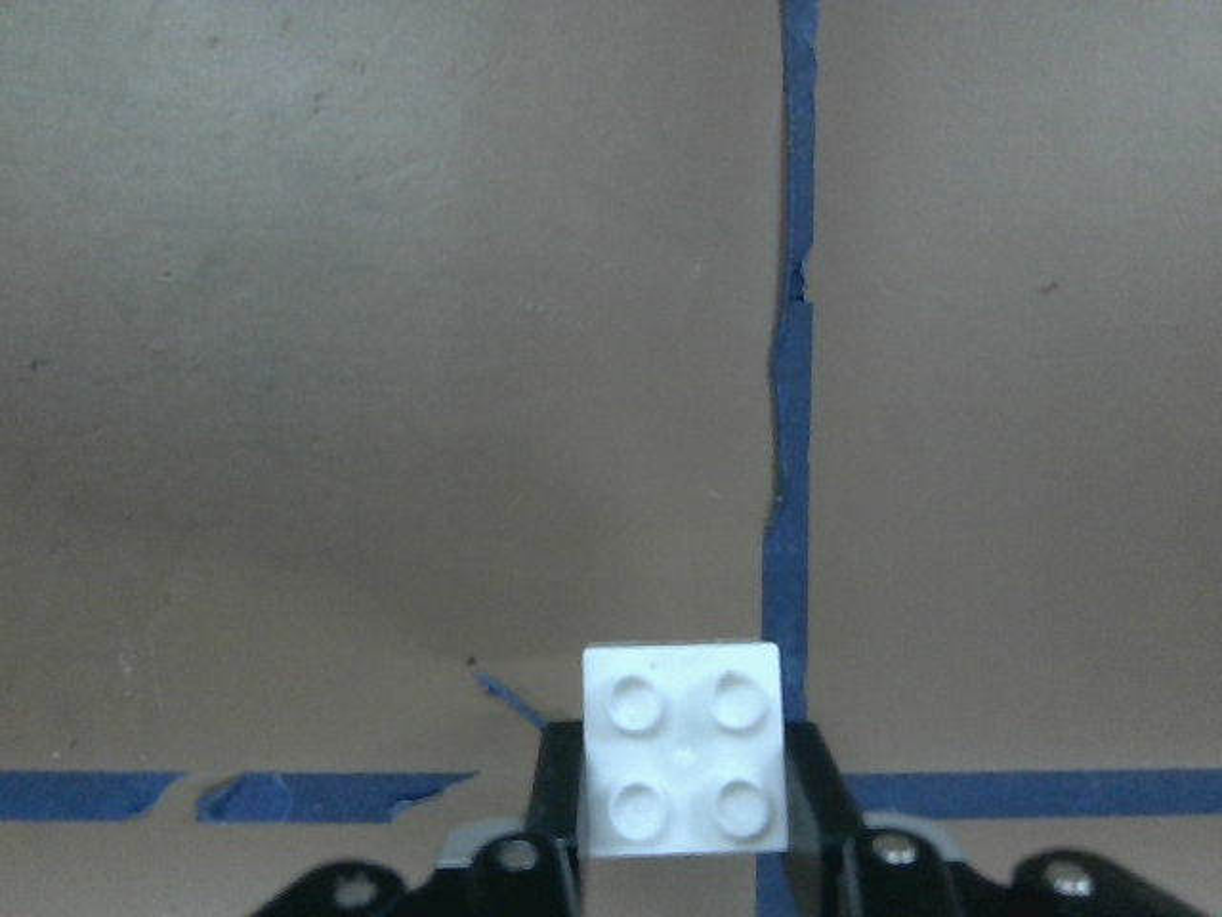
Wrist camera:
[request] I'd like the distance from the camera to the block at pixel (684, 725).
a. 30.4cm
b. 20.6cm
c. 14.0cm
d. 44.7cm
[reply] c
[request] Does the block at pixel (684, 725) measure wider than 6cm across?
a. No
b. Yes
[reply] a
